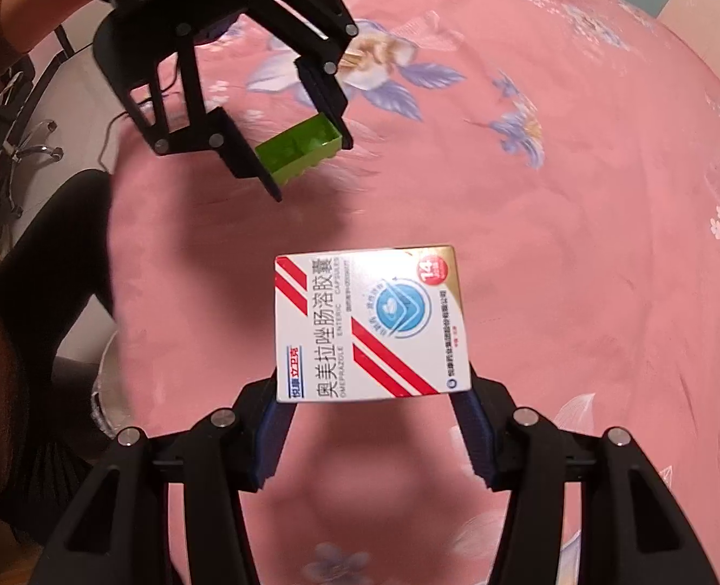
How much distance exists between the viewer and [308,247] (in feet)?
0.75

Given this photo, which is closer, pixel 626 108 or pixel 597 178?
pixel 597 178

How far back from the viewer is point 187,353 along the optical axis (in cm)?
20.3

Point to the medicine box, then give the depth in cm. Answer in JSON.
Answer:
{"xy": [372, 325], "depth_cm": 9.0}

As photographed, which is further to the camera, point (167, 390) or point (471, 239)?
point (471, 239)

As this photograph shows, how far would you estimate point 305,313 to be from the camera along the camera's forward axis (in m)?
0.09

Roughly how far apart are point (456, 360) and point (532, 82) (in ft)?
1.28

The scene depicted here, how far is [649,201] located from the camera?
26.5 cm

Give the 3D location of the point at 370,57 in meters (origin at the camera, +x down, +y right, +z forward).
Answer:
(-0.260, 0.009, 0.301)

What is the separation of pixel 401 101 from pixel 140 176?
263 mm

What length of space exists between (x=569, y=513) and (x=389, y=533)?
138 millimetres

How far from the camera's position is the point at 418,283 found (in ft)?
0.30

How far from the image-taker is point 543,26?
0.37 metres

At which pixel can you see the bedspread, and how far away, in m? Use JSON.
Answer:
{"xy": [594, 244], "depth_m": 0.242}

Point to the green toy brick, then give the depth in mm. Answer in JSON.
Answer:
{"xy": [299, 149], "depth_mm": 161}

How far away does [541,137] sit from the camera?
261 mm

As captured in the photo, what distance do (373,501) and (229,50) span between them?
488 mm

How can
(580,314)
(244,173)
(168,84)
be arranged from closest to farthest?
(244,173), (580,314), (168,84)

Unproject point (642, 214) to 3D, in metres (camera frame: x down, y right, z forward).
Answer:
(-0.081, 0.309, 0.258)

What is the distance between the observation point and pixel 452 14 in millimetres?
350
